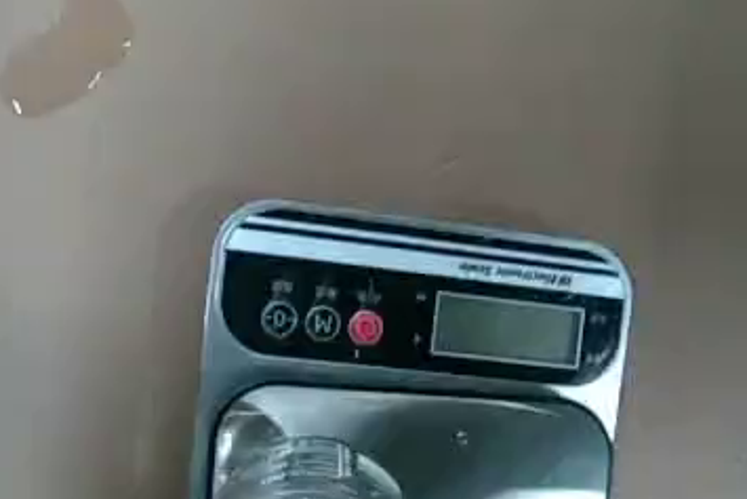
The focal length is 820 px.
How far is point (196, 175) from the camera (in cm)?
27.9
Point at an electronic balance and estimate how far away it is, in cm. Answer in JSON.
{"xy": [449, 348], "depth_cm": 27.8}
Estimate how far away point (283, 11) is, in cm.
28.0
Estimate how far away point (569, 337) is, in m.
0.286
